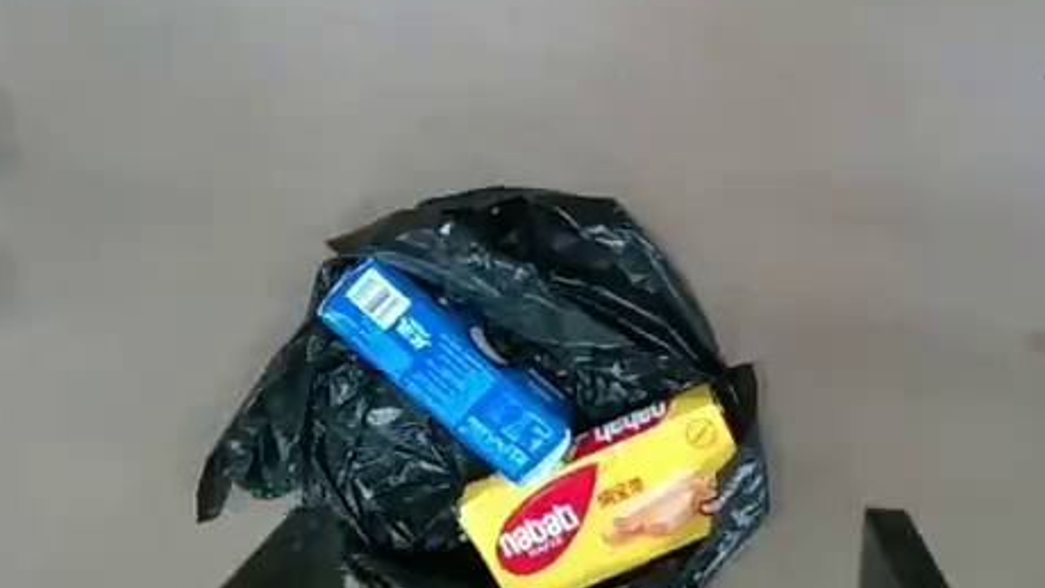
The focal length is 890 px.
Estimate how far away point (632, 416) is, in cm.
62.2
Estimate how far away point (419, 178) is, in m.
0.61
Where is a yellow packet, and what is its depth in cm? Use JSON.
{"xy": [600, 505], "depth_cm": 62.0}
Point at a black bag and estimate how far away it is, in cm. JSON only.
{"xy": [412, 464], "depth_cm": 64.8}
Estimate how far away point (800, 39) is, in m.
0.59
